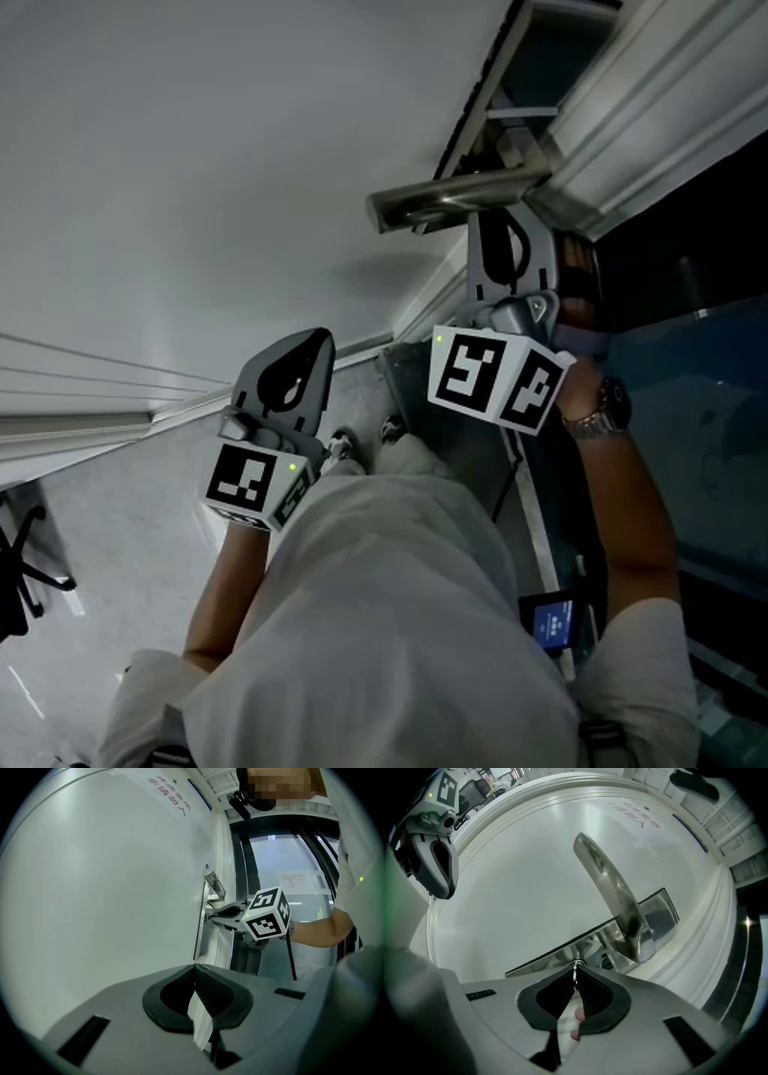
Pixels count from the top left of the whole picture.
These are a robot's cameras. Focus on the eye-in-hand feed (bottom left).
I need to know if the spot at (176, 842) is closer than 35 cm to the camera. yes
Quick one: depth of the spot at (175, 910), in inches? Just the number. 8
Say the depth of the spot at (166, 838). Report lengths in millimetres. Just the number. 158
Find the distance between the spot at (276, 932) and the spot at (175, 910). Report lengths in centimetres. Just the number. 20
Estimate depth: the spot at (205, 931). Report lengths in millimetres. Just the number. 284
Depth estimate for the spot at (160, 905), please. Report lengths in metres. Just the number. 0.16
